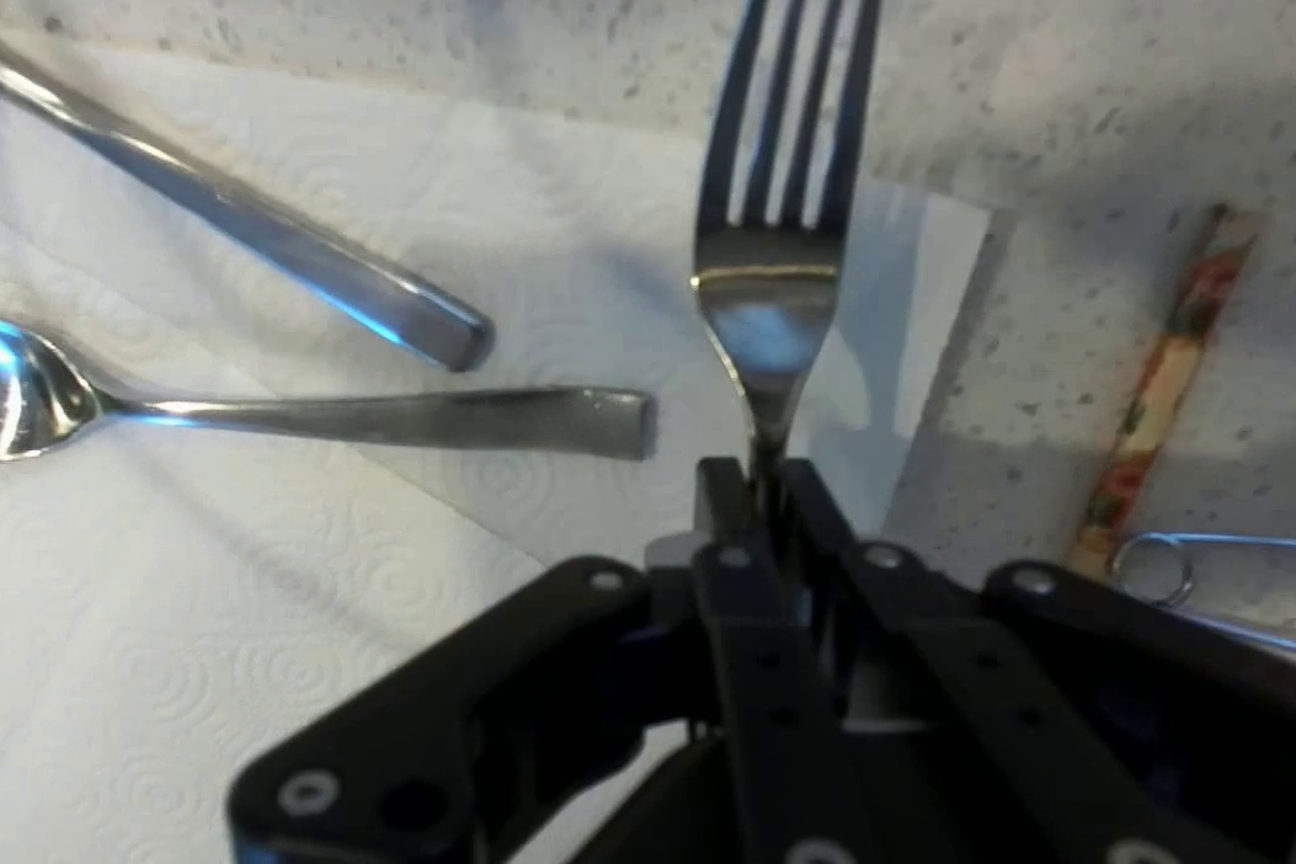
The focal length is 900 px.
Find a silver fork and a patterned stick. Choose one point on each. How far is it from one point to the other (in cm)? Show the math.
Silver fork: pixel (766, 259), depth ≈ 15.3 cm
Patterned stick: pixel (1237, 228), depth ≈ 17.0 cm
Offset across the image ≈ 9.3 cm
Depth offset = 17.0 - 15.3 = 1.7 cm
Straight-line distance = √(offset across the image² + depth offset²) = √(9.3² + 1.7²) = 9.5 cm
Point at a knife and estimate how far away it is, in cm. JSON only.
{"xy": [389, 305], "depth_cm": 20.1}
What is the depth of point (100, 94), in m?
0.192
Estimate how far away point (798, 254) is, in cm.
15.2
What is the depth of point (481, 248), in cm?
19.6
